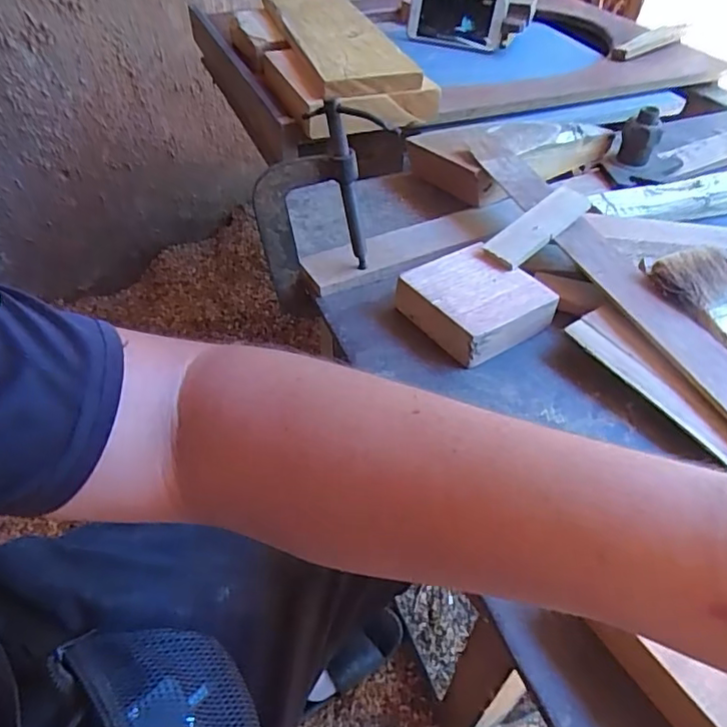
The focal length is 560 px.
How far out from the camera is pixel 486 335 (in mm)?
409

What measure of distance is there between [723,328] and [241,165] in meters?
1.201

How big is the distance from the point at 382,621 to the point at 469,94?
79.4 cm

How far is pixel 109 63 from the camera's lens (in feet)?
3.644

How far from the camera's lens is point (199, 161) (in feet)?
4.382

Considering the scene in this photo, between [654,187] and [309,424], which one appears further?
[654,187]

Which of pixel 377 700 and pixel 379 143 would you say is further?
pixel 377 700

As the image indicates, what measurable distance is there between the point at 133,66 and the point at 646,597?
1.299 m

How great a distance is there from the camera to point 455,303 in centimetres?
42.7

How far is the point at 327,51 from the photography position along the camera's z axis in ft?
2.188

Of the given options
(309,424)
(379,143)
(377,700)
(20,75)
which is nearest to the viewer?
(309,424)

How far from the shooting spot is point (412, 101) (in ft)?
2.089

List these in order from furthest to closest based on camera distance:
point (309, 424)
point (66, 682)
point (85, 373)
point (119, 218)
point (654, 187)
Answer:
point (119, 218) → point (654, 187) → point (66, 682) → point (85, 373) → point (309, 424)

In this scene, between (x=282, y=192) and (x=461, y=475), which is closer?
(x=461, y=475)

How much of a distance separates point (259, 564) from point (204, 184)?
3.772ft

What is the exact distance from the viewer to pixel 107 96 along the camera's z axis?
1156mm

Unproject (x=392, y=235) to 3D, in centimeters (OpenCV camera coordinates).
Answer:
(2.7, -12.1, 53.3)

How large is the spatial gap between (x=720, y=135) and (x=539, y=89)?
0.736 feet

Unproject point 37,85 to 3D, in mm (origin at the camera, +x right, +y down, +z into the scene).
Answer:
(-627, -535, 1084)

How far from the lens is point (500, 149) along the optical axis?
555 mm

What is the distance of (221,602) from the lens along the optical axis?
17.00 inches

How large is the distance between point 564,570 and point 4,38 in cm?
129.1

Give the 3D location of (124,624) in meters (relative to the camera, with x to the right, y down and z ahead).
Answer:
(-0.171, 0.187, 0.403)
